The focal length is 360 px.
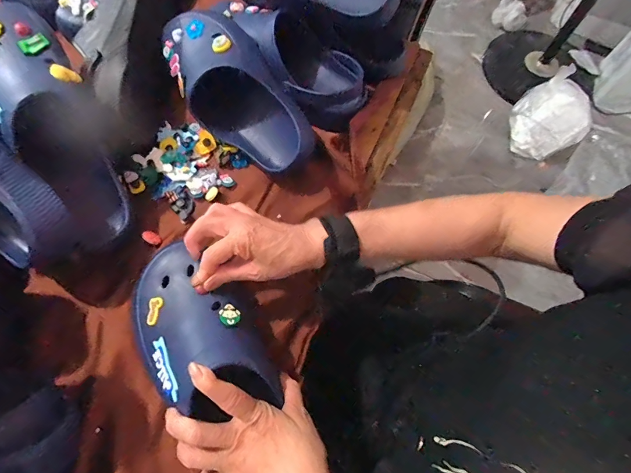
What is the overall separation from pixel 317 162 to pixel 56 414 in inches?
16.34

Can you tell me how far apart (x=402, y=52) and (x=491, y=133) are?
0.824 meters

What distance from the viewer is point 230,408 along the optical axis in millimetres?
311

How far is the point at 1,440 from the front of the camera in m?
0.338

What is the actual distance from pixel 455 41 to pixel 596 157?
0.648 metres

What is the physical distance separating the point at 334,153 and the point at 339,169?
0.025 meters

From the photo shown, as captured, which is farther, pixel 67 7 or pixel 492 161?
pixel 492 161

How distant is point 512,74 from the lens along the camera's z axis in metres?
1.373

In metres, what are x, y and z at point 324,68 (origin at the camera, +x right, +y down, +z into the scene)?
(0.013, -0.254, 0.546)

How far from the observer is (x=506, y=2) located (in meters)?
1.387

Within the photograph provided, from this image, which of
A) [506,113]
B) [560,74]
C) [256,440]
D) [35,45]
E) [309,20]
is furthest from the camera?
[506,113]

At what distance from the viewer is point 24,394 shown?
36.4 centimetres

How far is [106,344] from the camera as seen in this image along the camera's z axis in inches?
16.49

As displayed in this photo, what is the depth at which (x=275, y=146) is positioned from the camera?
486 millimetres

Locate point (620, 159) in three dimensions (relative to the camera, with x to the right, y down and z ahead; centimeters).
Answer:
(103.4, -26.2, 122.4)

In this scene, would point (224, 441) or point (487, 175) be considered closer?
point (224, 441)

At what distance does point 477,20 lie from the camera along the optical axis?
141.4cm

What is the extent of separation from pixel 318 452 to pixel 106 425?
0.254 metres

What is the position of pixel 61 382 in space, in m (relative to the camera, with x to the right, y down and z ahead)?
(-0.270, 0.154, 0.383)

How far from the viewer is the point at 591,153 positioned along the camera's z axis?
122.3 centimetres

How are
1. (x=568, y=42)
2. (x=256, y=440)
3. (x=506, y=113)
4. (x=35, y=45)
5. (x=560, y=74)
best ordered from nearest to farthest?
(x=256, y=440) < (x=35, y=45) < (x=560, y=74) < (x=506, y=113) < (x=568, y=42)

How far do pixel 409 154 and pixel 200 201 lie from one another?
2.965 feet
